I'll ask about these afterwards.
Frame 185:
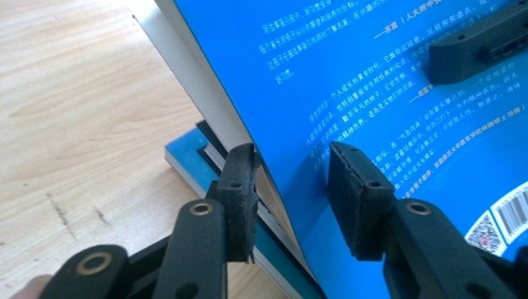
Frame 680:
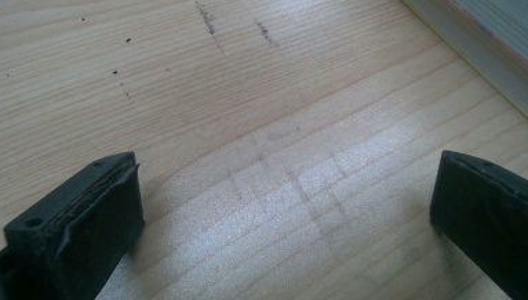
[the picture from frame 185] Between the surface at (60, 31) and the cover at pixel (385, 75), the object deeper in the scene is the surface at (60, 31).
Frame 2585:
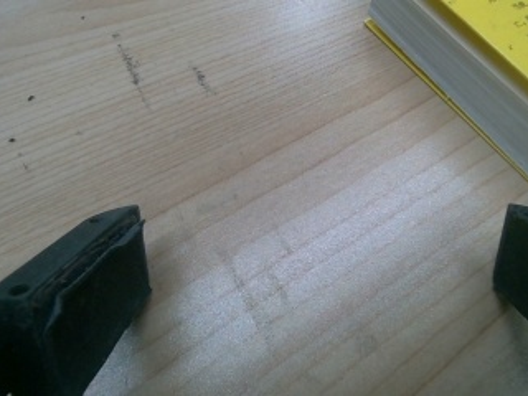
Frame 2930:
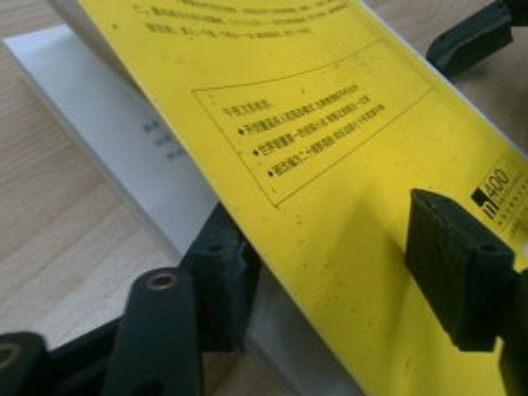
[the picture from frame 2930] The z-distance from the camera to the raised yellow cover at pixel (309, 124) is 132 mm.
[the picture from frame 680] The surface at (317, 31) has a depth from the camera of 133 mm.
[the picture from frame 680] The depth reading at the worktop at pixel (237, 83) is 120 mm.
